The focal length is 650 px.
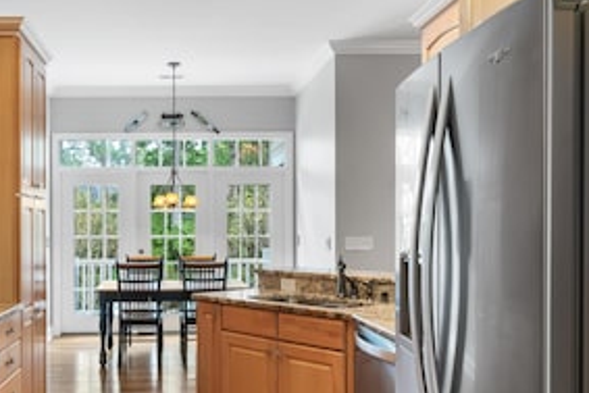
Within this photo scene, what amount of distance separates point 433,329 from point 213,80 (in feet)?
19.4

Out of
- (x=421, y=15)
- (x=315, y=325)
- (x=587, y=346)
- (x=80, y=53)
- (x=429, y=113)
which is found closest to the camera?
(x=587, y=346)

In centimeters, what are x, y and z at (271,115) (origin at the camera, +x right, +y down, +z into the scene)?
(-31, -94, 775)

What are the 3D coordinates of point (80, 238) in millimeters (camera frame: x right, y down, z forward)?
(-2531, 488, 7366)

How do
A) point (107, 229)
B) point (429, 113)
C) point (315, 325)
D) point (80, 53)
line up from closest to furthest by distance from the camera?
point (429, 113), point (315, 325), point (80, 53), point (107, 229)

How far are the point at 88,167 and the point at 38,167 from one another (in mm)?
3510

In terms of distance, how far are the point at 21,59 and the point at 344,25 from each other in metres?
2.78

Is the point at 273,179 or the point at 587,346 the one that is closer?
the point at 587,346

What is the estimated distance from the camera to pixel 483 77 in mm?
1524

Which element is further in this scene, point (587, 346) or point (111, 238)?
point (111, 238)

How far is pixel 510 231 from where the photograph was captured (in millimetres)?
1414

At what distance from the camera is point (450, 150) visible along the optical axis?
163 cm

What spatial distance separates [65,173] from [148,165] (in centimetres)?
98

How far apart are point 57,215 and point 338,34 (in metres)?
3.82

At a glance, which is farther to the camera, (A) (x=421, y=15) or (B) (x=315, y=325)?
(A) (x=421, y=15)

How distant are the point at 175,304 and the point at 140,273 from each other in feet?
3.59

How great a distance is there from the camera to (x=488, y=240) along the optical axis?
1.48 meters

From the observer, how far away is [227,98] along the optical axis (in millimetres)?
7643

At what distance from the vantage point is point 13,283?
11.0 ft

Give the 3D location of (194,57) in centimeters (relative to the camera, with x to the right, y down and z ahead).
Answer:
(-97, -132, 620)

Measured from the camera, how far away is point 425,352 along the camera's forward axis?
1683 millimetres

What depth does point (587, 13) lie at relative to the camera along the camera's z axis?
1.36 metres

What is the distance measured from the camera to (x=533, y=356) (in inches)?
52.9
